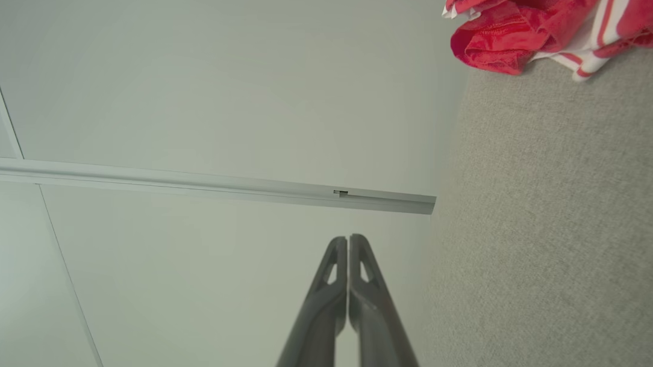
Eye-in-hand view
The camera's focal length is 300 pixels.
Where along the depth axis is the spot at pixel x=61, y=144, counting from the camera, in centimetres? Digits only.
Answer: 73.8
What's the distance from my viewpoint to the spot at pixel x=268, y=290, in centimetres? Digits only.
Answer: 85.5
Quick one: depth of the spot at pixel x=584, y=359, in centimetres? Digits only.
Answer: 13.2
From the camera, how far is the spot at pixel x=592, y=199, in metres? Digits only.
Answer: 0.148
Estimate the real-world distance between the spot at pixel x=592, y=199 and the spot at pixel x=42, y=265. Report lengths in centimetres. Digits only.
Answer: 122.7
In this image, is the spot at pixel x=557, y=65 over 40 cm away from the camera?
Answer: no
